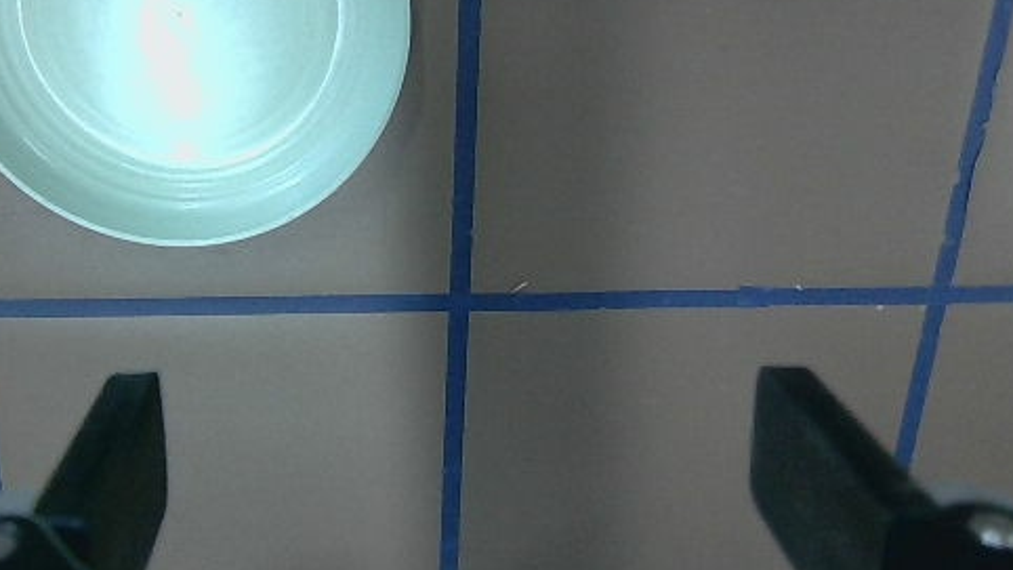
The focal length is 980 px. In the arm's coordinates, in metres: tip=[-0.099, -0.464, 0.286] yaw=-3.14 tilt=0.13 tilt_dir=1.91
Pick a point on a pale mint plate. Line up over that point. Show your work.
Pale mint plate: at (167, 3)
Going straight down, the gripper lands at: (398, 35)
Gap right in the picture ≈ -0.098 m
Gap up in the picture ≈ 0.014 m
Picture right, in the arm's axes = (cos(yaw), sin(yaw)) = (cos(-3.14), sin(-3.14)) = (-1.000, -0.002)
Picture up, in the arm's axes = (-sin(yaw), cos(yaw)) = (0.002, -1.000)
Move = gap right × picture right + gap up × picture up = -0.098 × (-1.000, -0.002) + 0.014 × (0.002, -1.000) = (0.098, -0.014) m
Target = tip + move = (-0.099, -0.464) + (0.098, -0.014) = (-0.001, -0.478) m
Distance to move = √(0.098² + (-0.014)²) = 0.099 m
Already lined up (within 0.02 m)? 0.099 ≥ 0.02, so no
